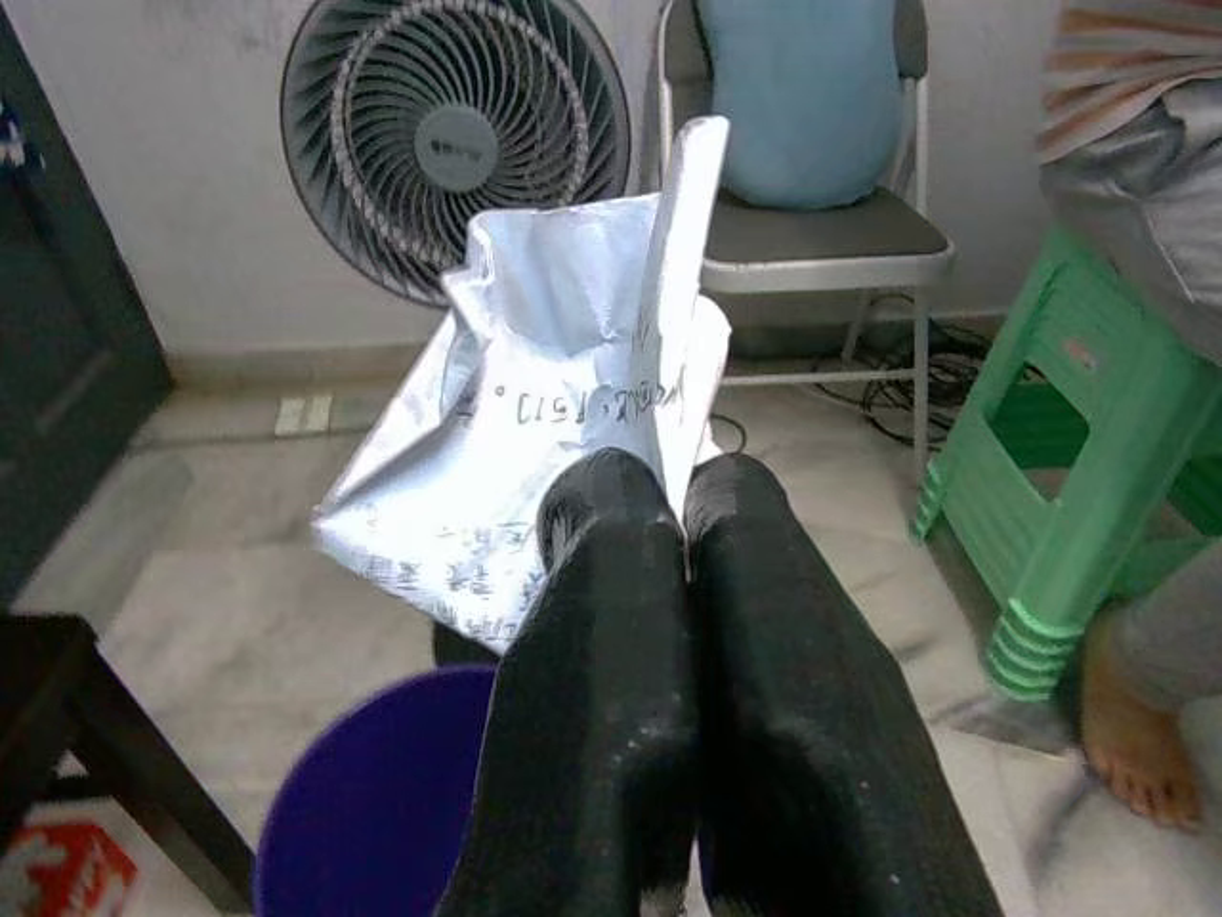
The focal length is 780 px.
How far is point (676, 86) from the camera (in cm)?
119.6
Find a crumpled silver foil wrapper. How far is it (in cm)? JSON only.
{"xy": [556, 440], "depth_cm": 12.9}
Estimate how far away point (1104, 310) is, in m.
0.797
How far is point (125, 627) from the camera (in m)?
1.072
